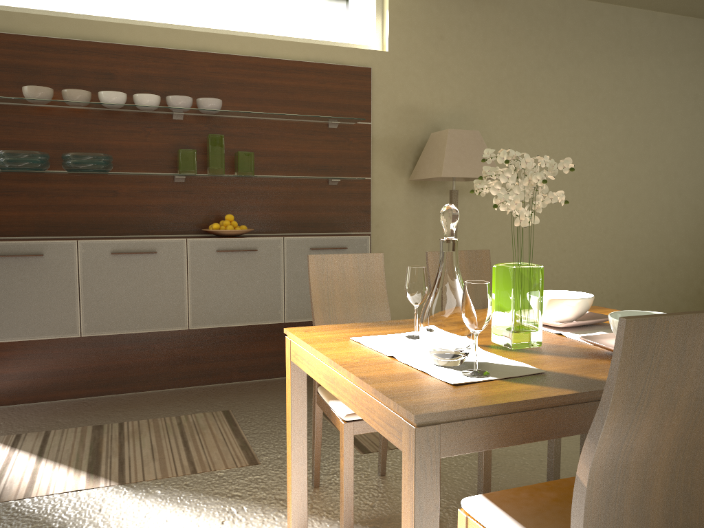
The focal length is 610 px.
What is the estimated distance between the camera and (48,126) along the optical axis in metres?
3.73

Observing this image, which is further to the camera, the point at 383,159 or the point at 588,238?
the point at 588,238

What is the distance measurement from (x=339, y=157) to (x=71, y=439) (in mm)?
2512

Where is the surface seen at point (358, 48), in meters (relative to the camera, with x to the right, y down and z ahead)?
(0.05, -1.58, 4.47)

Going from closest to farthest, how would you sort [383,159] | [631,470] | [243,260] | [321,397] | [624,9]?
1. [631,470]
2. [321,397]
3. [243,260]
4. [383,159]
5. [624,9]

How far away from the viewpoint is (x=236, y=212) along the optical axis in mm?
4199

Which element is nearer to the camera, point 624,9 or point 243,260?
point 243,260

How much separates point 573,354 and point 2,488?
8.00 ft

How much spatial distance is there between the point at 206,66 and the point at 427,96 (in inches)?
66.5

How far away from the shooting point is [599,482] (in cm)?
117

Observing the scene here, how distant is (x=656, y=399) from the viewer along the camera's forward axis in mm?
1140

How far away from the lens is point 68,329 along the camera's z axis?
3.55 metres

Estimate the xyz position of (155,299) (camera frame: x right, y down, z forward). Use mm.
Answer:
(-1196, 216, 3716)

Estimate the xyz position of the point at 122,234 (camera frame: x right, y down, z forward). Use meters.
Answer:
(-1.48, -0.19, 3.94)

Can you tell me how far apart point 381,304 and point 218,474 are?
42.8 inches

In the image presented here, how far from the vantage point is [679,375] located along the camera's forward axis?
3.74 ft

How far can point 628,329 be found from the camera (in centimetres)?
106

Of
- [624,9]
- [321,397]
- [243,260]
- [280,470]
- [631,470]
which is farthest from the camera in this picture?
[624,9]

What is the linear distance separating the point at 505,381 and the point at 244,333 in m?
3.03

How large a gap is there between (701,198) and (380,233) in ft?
11.2

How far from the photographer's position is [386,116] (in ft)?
15.1

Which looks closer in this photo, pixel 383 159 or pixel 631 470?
pixel 631 470

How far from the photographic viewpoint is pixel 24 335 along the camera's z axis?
137 inches
